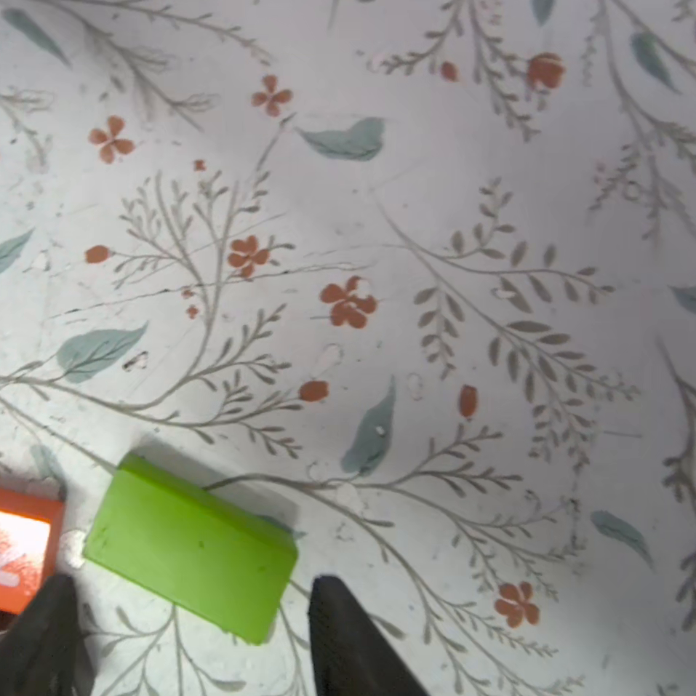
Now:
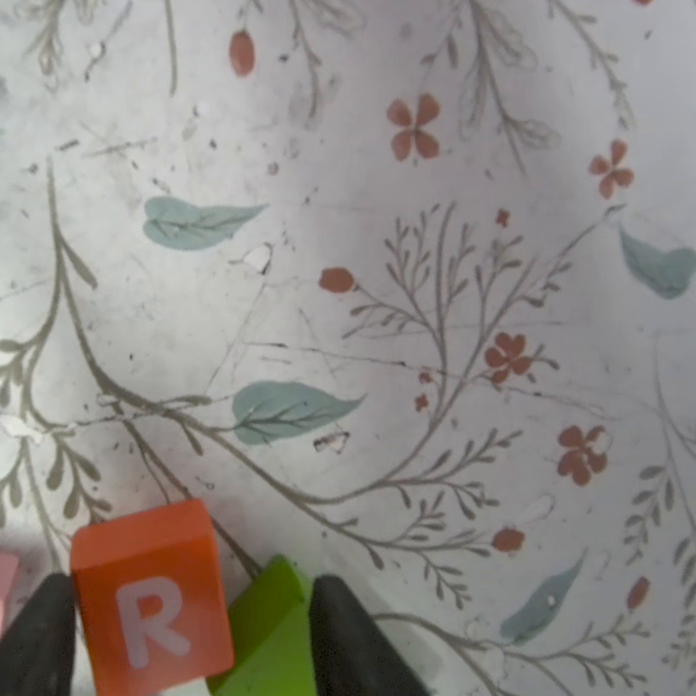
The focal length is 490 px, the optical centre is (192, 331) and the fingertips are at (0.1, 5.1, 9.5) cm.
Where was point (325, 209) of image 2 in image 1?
[72, 214]
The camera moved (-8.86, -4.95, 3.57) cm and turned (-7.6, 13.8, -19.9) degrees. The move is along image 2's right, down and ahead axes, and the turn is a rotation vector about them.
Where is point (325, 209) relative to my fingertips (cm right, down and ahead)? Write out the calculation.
Match in image 1: (72, 214)
Lens distortion: small
With the camera's turn undone = (72, 214) rotated by (7.6, -13.8, 19.9) degrees = (-3, 69)
Parallax in x = -3 - 325 = -328 px
Pixels from centre = -3 - 192 = -195 px
Depth = (focal length * move right - pixels from centre * move ahead) / parallax = (490 * (-8.86) - (-195) * 3.57) / (-328) = (-4341.4 - (-696.15)) / (-328) = -3645.25 / (-328) = 11.1 cm
Right of the camera ~ 3.0 cm
Down from the camera ~ -2.6 cm
From the fingertips = (right, down, depth) - fingertips = (3.0, -2.6, 11.1) - (0.1, 5.1, 9.5) = (2.9, -7.7, 1.6) cm
Between the fingers? no
